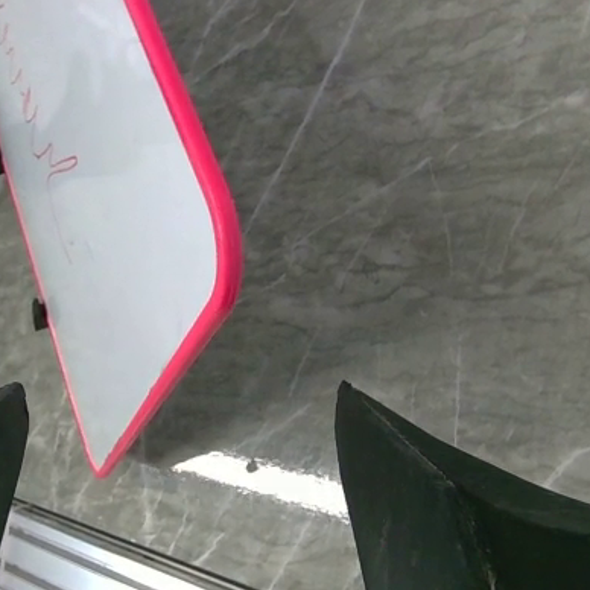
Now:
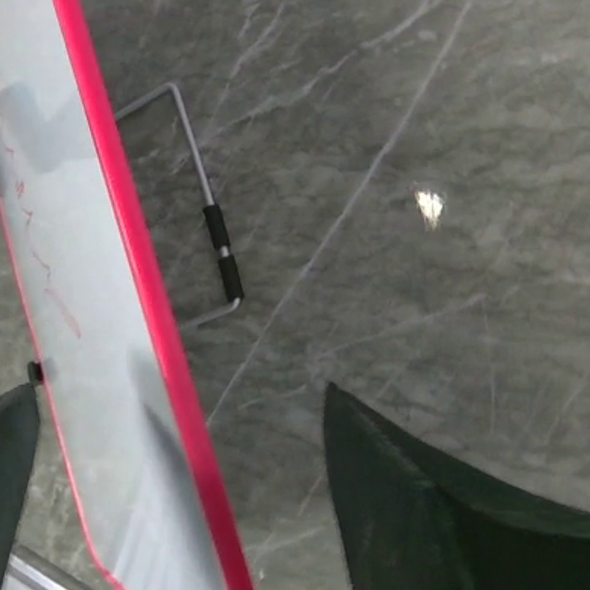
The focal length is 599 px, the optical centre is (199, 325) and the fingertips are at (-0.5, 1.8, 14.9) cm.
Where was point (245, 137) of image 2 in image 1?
[218, 80]
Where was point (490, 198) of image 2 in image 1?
[423, 80]
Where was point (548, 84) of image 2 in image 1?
out of view
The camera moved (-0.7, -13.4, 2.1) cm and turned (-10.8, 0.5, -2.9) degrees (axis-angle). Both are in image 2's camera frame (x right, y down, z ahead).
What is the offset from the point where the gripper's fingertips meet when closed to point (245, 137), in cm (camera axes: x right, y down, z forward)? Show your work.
Same point in image 1: (218, 80)
Lens distortion: small
Corrected for the turn = (218, 80) rotated by (10.8, -0.5, 2.9) degrees = (231, -63)
Shift in y = -63 − 137 = -200 px
Pixels from centre = -63 − 325 = -388 px
Depth = (focal length × move down − pixels from centre × move ahead) / shift = (599 × (-13.4) − (-388) × 2.1) / (-200) = (-8026.6 − (-814.8)) / (-200) = -7211.8 / (-200) = 36.1 cm
Right of the camera = (x − centre x) × depth / focal length = (245 − 199) × 36.1 / 599 = 2.8 cm
Down from the camera = (y − centre y) × depth / focal length = (137 − 325) × 36.1 / 599 = -11.3 cm
Offset = (right, down, depth) − fingertips = (2.8, -11.3, 36.1) − (-0.5, 1.8, 14.9) = (3.3, -13.1, 21.2) cm
If I closed now, would that point be between the fingertips? no
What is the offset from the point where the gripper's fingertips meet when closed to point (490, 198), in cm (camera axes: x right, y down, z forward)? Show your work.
Same point in image 1: (423, 80)
Lens distortion: small
Corrected for the turn = (423, 80) rotated by (10.8, -0.5, 2.9) degrees = (456, -50)
Shift in y = -50 − 198 = -248 px
Pixels from centre = -50 − 325 = -375 px
Depth = (focal length × move down − pixels from centre × move ahead) / shift = (599 × (-13.4) − (-375) × 2.1) / (-248) = (-8026.6 − (-787.5)) / (-248) = -7239.1 / (-248) = 29.2 cm
Right of the camera ≈ 14.3 cm
Down from the camera ≈ -6.3 cm
Offset = (right, down, depth) − fingertips = (14.3, -6.3, 29.2) − (-0.5, 1.8, 14.9) = (14.8, -8.1, 14.3) cm
If I closed now, would that point be between the fingertips? no
